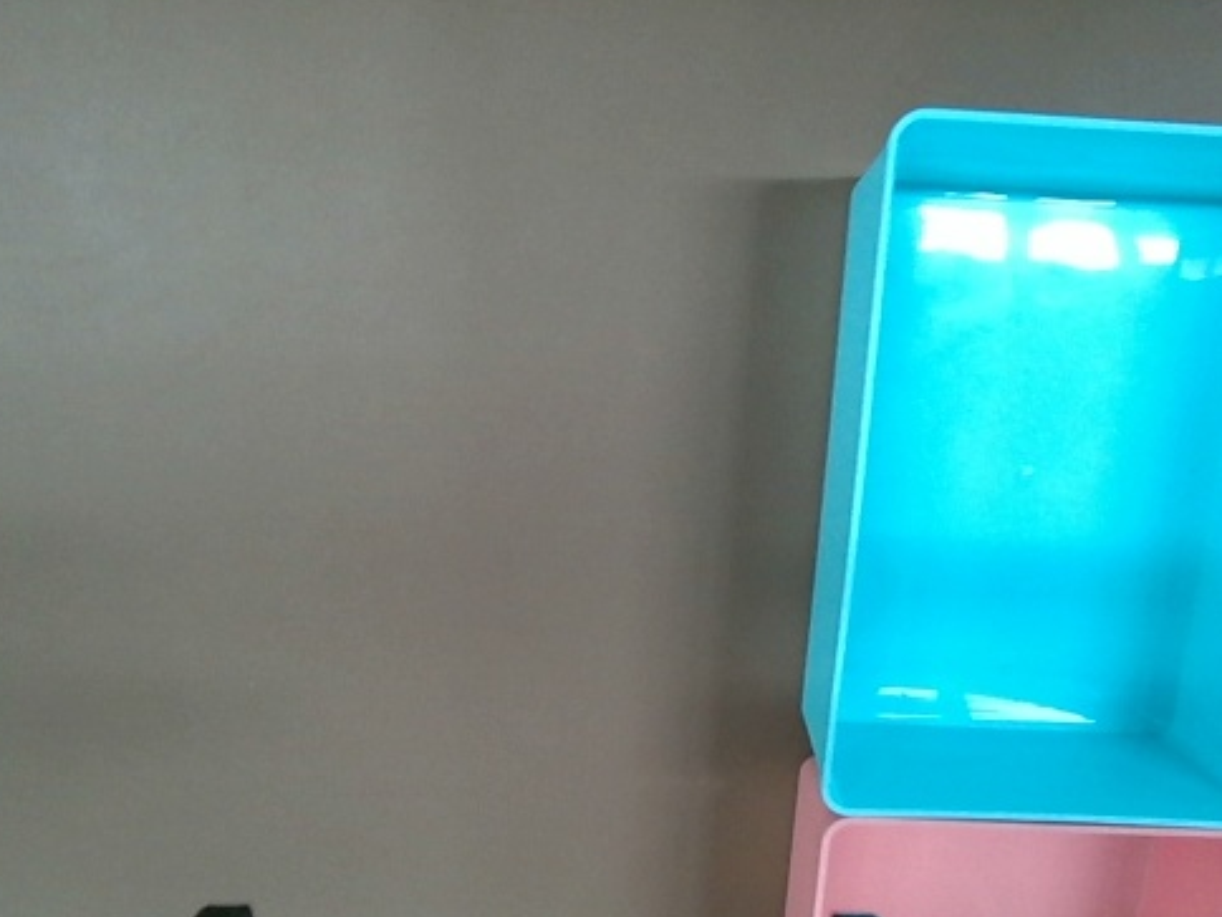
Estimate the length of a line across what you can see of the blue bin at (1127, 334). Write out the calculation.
Physical size ≈ 31.8 cm
Edges: (1079, 818), (1145, 122)
Size in pixels = sqrt((1145 - 1079)^2 + (818 - 122)^2) = 699 px
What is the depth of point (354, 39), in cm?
48.6
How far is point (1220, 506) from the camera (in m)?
0.54
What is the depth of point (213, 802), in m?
0.58
